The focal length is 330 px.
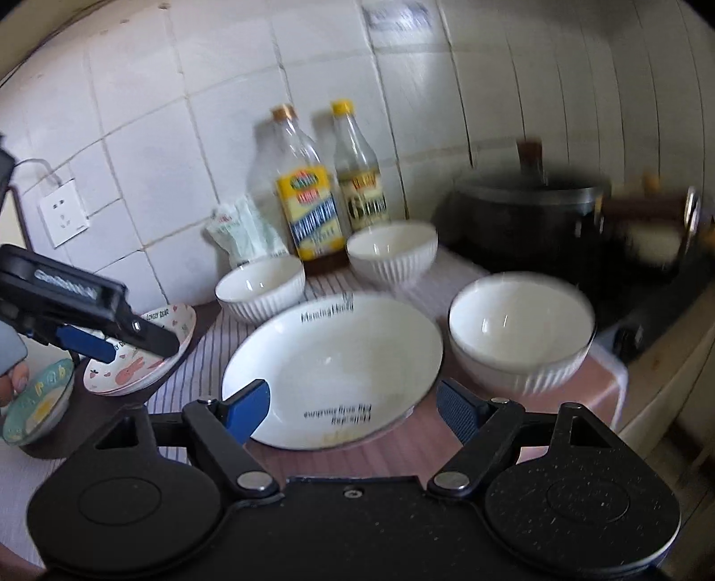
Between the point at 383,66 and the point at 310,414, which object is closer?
the point at 310,414

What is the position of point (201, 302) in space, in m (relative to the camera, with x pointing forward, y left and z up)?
(0.541, 0.265, 0.015)

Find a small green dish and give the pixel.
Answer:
(38, 407)

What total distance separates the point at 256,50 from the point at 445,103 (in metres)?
0.334

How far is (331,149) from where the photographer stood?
48.5cm

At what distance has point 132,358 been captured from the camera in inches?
16.26

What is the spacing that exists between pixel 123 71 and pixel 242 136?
0.242 meters

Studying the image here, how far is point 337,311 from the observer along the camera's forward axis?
370mm

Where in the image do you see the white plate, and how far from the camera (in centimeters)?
(333, 366), 32.5 centimeters

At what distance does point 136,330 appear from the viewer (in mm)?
155

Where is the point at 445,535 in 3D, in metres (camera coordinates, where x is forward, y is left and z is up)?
(0.044, -0.015, -0.037)

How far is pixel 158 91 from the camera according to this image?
0.355 metres

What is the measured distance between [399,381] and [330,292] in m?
0.213

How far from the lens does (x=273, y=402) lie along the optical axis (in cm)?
29.6

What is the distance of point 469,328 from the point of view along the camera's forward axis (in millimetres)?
266

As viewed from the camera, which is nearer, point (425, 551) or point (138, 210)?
point (425, 551)

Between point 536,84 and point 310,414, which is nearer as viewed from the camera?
point 310,414

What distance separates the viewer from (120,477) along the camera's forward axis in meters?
0.048

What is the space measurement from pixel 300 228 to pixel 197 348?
22.5cm
